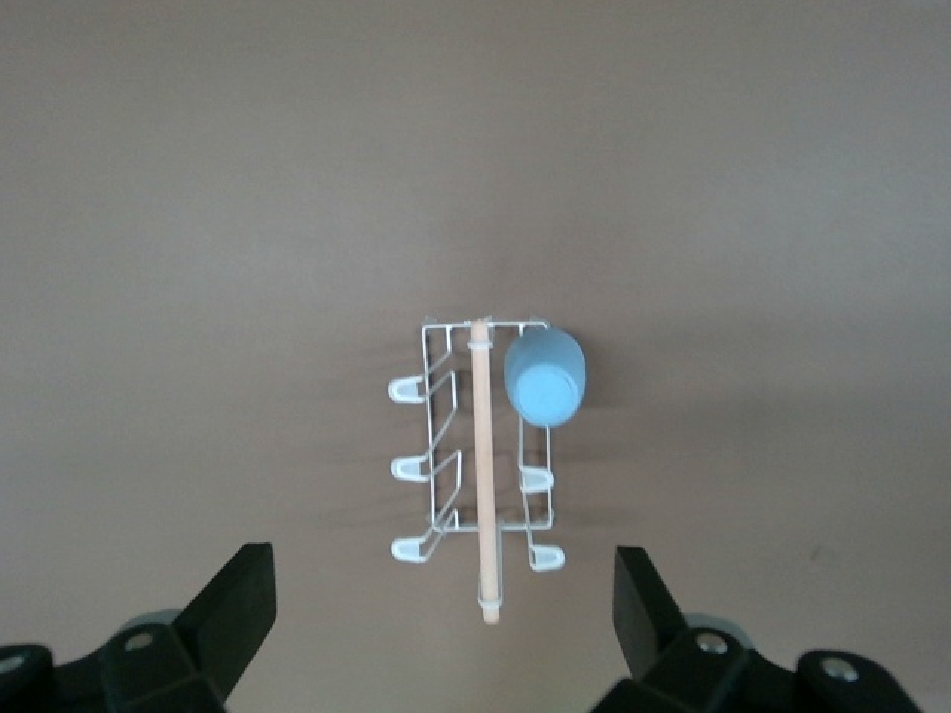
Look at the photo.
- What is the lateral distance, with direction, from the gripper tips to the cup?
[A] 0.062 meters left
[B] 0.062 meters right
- B
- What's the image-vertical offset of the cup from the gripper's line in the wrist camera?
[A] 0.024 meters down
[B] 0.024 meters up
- B
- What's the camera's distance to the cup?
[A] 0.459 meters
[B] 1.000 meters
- A
